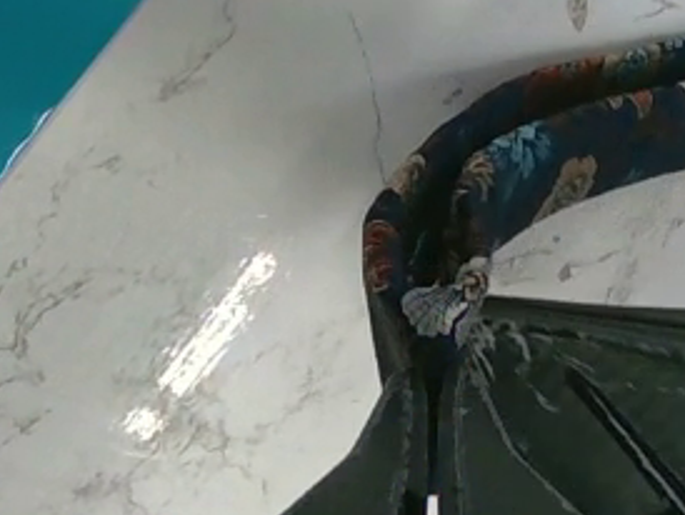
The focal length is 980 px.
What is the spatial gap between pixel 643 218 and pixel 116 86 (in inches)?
6.79

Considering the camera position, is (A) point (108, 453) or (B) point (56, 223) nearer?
(B) point (56, 223)

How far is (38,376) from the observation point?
22.3 cm

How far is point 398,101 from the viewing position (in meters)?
0.234

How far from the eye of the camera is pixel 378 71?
22.7 cm

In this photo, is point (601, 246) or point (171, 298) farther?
point (601, 246)

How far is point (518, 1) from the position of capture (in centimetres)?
23.7

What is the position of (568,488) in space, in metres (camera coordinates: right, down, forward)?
(0.048, 0.050, 0.205)

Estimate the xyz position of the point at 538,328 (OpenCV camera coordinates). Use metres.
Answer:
(0.041, 0.015, 0.200)

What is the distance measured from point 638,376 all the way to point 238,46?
10.8 cm

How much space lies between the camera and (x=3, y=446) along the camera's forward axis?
22.8 cm

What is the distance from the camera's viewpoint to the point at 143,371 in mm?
236

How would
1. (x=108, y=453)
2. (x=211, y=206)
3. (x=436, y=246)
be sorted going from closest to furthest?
(x=436, y=246) → (x=211, y=206) → (x=108, y=453)

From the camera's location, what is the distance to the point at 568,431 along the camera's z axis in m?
0.203

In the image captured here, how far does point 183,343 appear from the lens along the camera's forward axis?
0.782 feet

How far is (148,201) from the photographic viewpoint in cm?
21.5

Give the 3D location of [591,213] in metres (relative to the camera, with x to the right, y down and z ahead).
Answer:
(0.074, -0.013, 0.287)

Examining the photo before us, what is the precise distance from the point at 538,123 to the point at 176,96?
0.089 meters

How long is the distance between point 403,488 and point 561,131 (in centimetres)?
16.1

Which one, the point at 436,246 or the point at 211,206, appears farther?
the point at 211,206

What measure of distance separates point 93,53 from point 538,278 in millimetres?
174

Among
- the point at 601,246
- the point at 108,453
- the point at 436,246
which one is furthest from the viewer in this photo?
the point at 601,246
